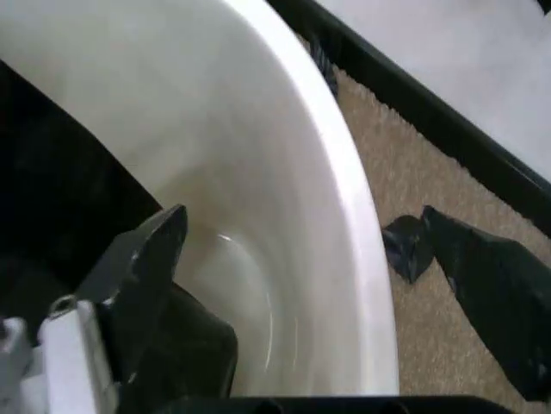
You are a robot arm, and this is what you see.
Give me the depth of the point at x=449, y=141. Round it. 14 inches.
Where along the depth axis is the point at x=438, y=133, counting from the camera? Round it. 14 inches.
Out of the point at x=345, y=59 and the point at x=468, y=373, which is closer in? The point at x=468, y=373.
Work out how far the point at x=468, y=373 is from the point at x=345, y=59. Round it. 13 inches.
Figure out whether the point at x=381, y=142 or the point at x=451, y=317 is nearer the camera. The point at x=451, y=317.
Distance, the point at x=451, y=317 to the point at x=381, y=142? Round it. 7 inches.
